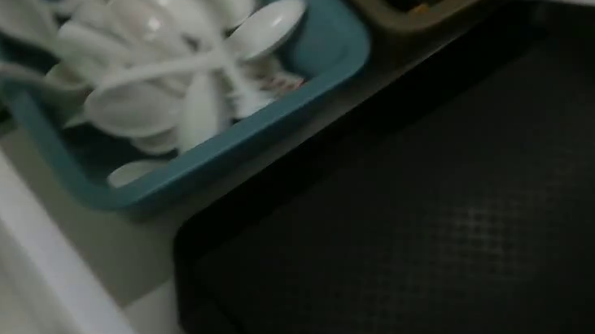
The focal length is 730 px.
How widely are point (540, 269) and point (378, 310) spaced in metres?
0.121

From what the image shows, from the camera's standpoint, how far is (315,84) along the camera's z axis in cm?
51.2

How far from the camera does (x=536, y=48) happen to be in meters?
0.625

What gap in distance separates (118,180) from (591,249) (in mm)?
337

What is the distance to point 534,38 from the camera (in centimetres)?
63.1

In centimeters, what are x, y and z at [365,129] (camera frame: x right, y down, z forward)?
(5.4, -2.9, 57.9)

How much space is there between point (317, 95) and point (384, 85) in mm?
114

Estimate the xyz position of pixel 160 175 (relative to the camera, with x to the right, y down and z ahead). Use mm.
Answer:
(-85, 6, 454)

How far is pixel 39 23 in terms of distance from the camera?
56.7 centimetres

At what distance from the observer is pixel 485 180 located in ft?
1.823

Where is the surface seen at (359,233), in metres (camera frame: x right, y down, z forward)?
(0.045, 0.048, 0.530)

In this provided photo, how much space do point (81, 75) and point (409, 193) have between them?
0.258 metres

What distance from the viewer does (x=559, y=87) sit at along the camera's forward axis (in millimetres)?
603

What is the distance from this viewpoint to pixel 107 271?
514mm

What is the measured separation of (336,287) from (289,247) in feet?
0.148

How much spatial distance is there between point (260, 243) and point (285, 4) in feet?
0.604

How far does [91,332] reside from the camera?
351mm

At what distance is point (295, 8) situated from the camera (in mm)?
564
